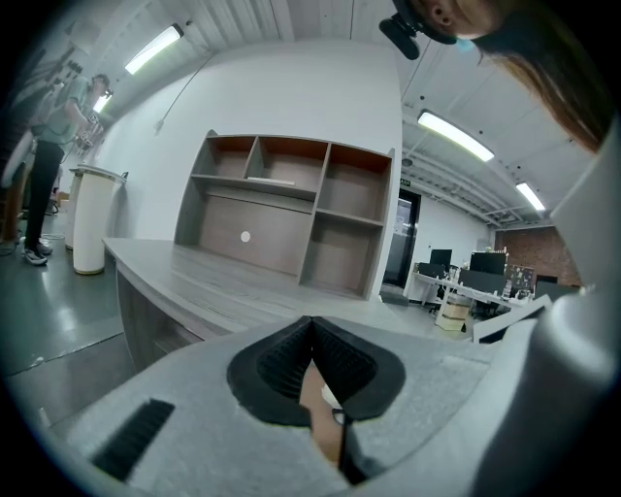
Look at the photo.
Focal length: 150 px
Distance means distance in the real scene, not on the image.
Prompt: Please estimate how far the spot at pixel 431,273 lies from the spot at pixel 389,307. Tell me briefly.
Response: Approximately 43.2 inches.

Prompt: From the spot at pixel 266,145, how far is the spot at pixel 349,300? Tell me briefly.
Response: Roughly 28.3 inches in a straight line.

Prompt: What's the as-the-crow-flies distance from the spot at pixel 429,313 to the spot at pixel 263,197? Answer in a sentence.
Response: I get 150.5 inches.

